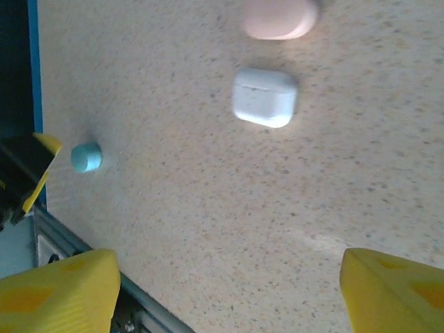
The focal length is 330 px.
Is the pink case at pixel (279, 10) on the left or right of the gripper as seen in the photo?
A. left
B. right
B
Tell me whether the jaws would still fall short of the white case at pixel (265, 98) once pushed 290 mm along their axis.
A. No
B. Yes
A
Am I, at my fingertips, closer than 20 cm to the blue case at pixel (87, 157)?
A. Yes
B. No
B
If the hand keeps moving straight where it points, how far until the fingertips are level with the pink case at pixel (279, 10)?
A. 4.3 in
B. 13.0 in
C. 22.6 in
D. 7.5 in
D
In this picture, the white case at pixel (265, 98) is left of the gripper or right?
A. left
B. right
B
